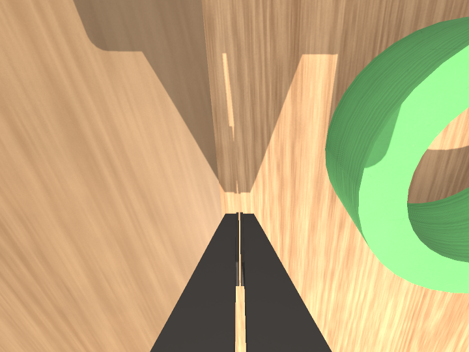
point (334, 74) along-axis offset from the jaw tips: 1.8 cm.
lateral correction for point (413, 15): Right.
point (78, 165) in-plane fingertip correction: Left by 9.4 cm, up by 2.3 cm.
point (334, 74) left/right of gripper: Right.
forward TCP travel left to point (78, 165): 2.3 cm.
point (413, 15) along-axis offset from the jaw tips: 1.7 cm.
